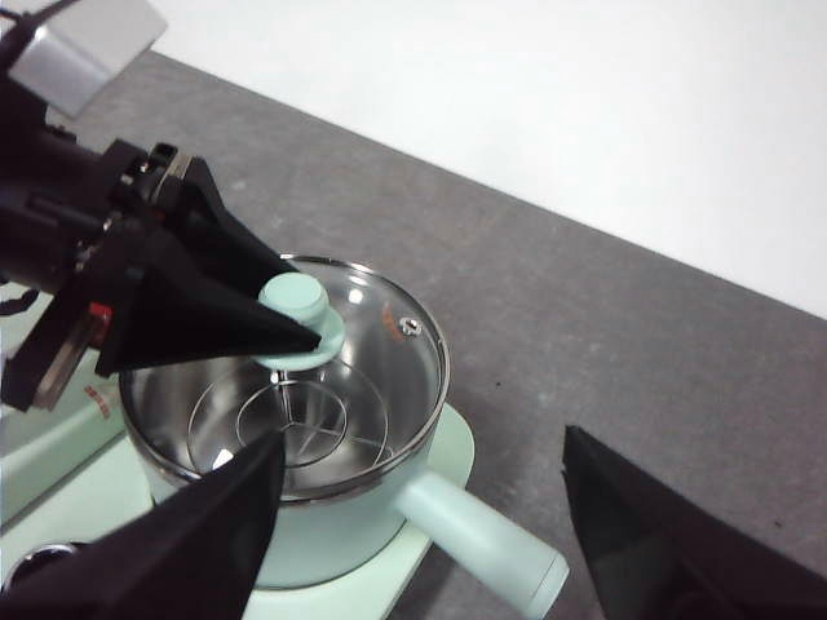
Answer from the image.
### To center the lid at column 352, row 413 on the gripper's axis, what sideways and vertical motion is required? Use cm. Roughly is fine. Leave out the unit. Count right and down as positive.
-4, 10

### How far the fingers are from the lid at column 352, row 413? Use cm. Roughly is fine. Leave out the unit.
21

